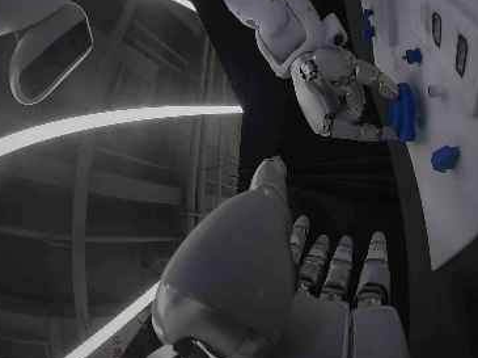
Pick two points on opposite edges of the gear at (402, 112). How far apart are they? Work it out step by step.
Real size ≈ 6.4 cm
Opposite edges: (402, 83), (402, 142)
Size in pixels = 142 - 83 = 59 px
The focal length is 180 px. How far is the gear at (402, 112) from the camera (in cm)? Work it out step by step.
Distance from the camera = focal length · real size / size in pixels = 180 · 6.4 / 59 = 19.5 cm
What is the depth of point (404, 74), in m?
0.183
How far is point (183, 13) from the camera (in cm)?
246.8
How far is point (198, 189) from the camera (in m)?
2.154
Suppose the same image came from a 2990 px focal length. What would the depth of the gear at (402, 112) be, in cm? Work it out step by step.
Distance from the camera = focal length · real size / size in pixels = 2990 · 6.4 / 59 = 324.3 cm
